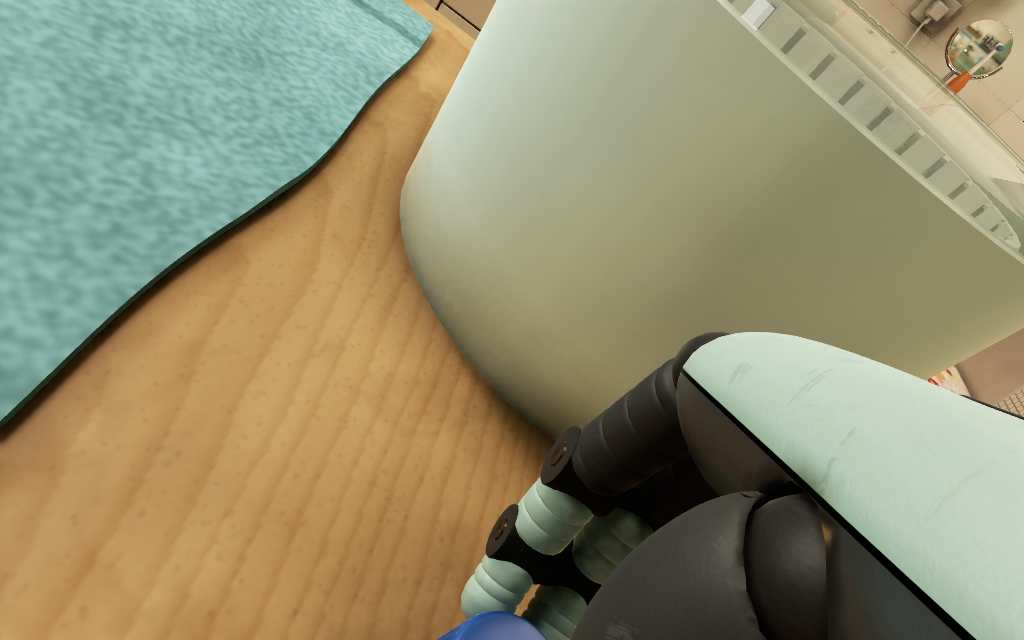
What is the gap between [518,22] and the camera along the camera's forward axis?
23.1 cm

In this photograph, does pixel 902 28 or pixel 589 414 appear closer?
pixel 589 414

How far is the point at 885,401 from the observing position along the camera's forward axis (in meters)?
0.076

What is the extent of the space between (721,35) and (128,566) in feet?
0.633

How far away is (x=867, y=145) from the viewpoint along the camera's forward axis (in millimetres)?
169

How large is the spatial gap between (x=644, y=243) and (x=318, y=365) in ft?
0.366

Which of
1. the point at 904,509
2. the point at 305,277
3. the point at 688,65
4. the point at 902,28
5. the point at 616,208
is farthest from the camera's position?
the point at 902,28

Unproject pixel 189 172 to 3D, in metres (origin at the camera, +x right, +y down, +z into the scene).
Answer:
(-0.113, -0.052, 0.237)

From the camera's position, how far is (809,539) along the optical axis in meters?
0.069

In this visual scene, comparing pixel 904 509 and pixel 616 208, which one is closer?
pixel 904 509

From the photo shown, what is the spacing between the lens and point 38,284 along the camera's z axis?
0.180 metres

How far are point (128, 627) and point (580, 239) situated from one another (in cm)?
15.7

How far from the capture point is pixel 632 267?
0.212 meters

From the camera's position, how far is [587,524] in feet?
0.563

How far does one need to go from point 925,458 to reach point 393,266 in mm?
231

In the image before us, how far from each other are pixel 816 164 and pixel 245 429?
0.171 meters

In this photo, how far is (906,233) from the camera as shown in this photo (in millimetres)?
180

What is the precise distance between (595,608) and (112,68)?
0.863ft

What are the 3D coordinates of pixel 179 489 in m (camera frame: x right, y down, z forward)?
(-0.084, 0.043, 0.172)

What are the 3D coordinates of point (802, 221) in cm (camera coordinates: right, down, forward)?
(7.9, -2.7, 18.5)

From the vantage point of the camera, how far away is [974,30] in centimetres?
161.5

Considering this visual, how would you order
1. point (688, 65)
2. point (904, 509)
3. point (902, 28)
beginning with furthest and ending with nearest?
point (902, 28)
point (688, 65)
point (904, 509)
